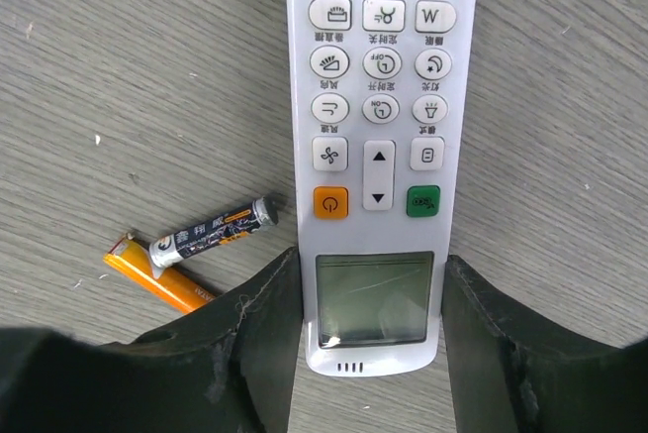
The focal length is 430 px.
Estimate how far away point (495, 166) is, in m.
0.144
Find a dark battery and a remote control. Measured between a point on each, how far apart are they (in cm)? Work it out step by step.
Dark battery: at (252, 217), depth ≈ 13.5 cm
Remote control: at (381, 26), depth ≈ 10.4 cm
Gap in the image plane ≈ 6.2 cm
Depth gap = 13.5 - 10.4 = 3.1 cm
Straight-line distance = √(gap in the image plane² + depth gap²) = √(6.2² + 3.1²) = 6.9 cm
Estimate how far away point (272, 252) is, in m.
0.151
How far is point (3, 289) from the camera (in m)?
0.148
